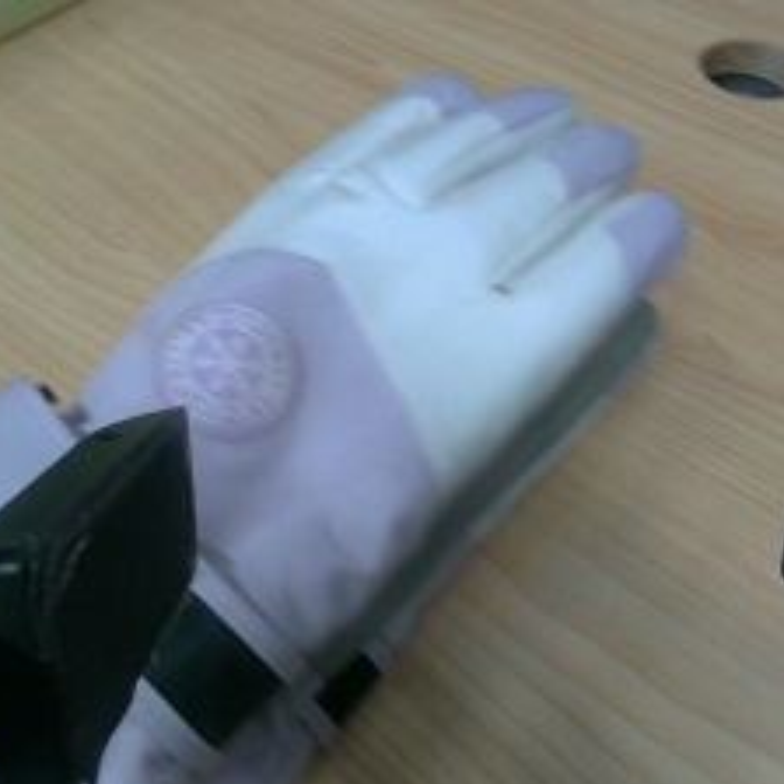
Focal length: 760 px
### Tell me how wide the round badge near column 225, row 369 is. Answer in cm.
3.0 centimeters

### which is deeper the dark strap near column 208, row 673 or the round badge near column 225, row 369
the round badge

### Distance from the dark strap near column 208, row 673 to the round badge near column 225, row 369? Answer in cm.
6.7 centimeters

